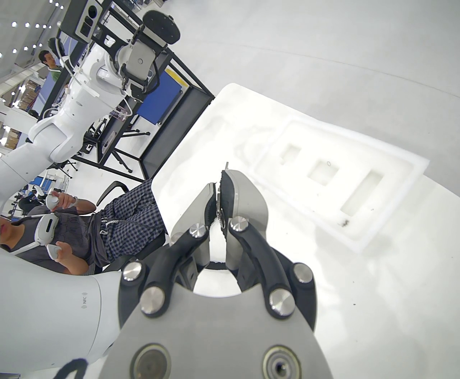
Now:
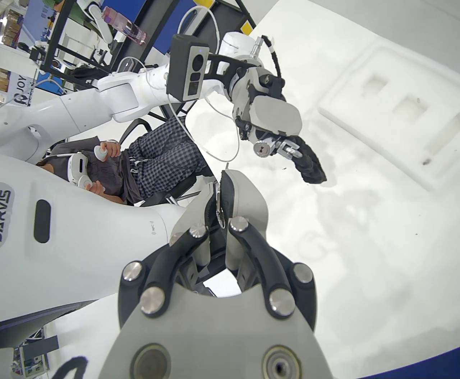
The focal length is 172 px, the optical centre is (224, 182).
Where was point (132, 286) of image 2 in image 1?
on the gripper
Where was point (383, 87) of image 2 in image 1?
[297, 154]
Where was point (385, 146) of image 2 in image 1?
[303, 209]
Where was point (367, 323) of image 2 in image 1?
out of view
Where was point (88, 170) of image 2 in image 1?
[56, 230]
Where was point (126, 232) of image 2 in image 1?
[51, 303]
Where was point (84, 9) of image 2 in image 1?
hidden
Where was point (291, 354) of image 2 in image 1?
on the gripper
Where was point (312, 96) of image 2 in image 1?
[247, 164]
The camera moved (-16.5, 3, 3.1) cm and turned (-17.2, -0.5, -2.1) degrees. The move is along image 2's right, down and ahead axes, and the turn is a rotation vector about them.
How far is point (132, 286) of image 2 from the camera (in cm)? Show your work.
Match in image 1: it moves with the camera, so can't triangulate
Estimated depth ≈ 6.2 cm
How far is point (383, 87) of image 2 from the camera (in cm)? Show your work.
Match in image 1: (297, 154)
Lens distortion: too large to triangulate
Estimated depth ≈ 35.0 cm
